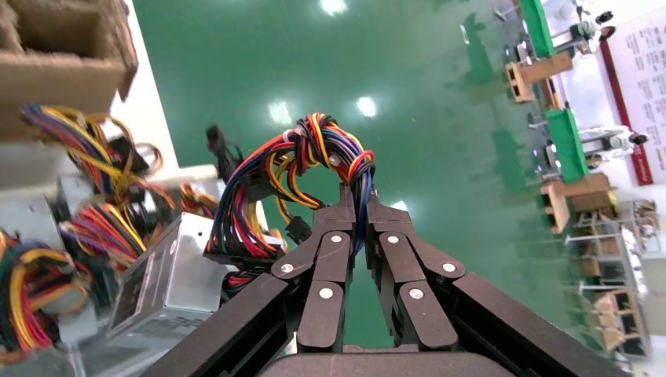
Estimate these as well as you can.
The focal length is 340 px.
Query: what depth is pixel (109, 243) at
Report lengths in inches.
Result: Roughly 13.7 inches.
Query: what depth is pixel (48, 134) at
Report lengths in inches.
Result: Roughly 13.1 inches.
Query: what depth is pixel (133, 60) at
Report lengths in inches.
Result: Roughly 16.7 inches.
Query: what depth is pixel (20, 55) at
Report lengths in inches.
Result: Roughly 13.6 inches.
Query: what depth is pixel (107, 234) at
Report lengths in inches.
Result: Roughly 13.6 inches.
